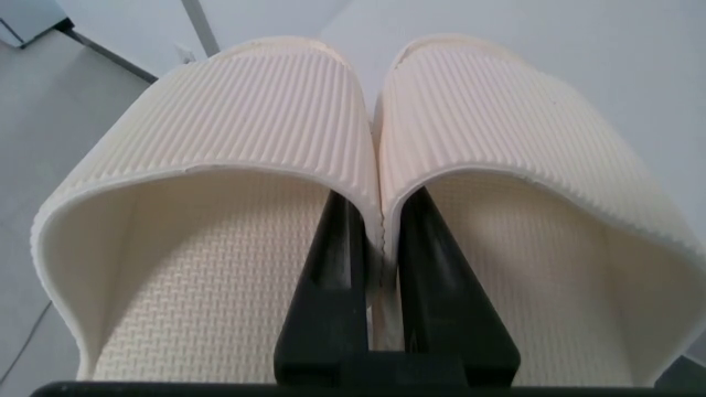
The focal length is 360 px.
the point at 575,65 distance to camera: 35.5 cm
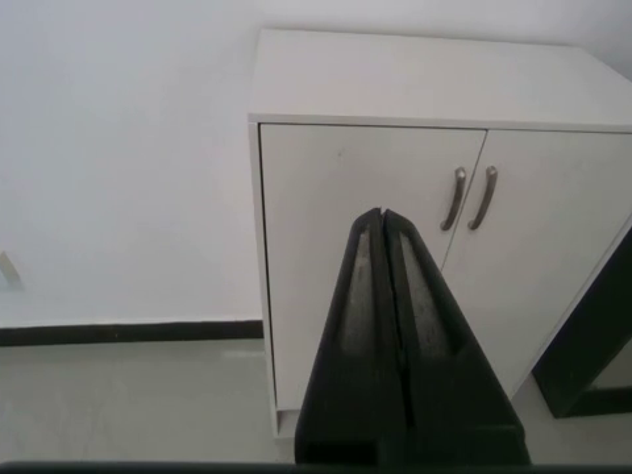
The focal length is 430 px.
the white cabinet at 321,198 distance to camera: 47.1 cm
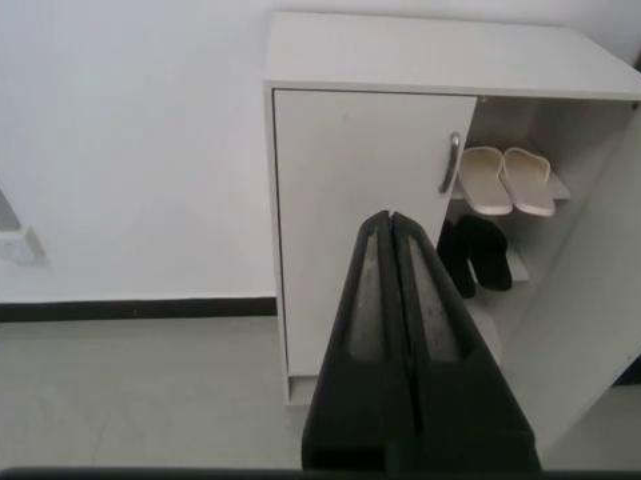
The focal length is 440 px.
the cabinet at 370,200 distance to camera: 57.8 cm
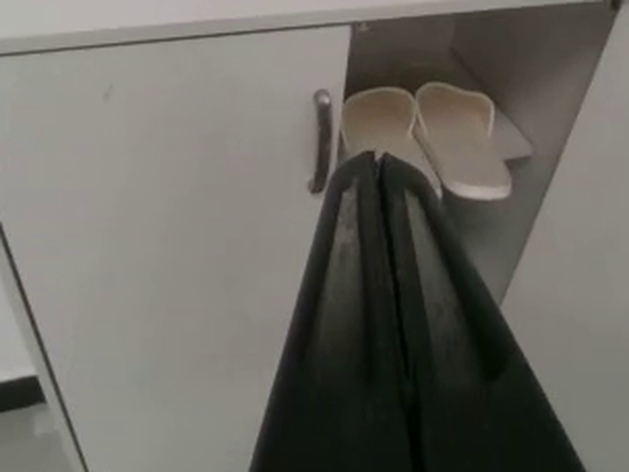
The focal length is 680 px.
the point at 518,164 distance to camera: 68.7 cm
